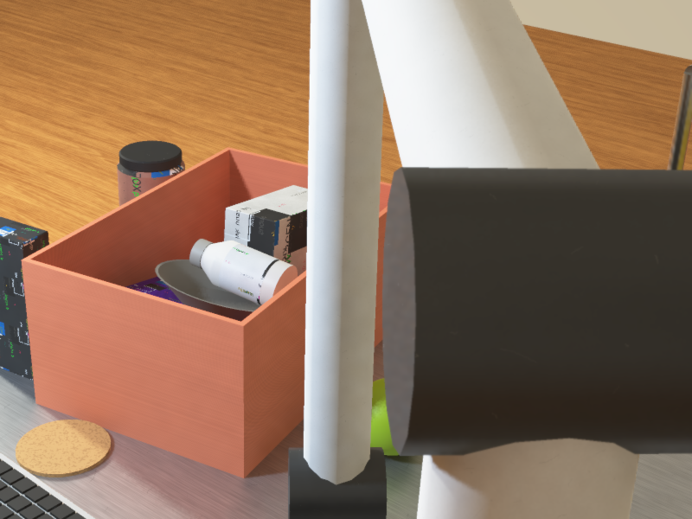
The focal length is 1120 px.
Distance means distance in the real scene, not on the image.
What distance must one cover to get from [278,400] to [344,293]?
1.187 feet

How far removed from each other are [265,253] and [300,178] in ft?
0.672

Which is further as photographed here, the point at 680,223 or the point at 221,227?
the point at 221,227

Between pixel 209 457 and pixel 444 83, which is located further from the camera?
pixel 209 457

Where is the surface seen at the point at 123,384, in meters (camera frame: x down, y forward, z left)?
(0.125, 1.122, 0.222)

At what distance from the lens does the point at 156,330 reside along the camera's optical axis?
1.072 meters

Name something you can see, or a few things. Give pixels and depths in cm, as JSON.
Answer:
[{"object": "coaster", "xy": [63, 448], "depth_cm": 111.9}, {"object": "bottle", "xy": [242, 269], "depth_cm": 114.6}]

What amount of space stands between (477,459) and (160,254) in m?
1.111

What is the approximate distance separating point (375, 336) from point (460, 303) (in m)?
1.096

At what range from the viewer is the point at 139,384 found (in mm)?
1111

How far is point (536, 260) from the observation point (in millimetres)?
233

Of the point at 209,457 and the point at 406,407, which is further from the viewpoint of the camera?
the point at 209,457

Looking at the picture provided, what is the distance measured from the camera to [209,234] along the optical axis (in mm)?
1426

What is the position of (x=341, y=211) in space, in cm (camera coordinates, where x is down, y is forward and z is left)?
(-3.3, 76.8, 0.3)

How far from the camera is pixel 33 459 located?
43.35 inches

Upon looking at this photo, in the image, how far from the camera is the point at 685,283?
0.234m

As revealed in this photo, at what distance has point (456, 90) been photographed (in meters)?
0.311

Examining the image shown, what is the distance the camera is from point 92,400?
1.152m
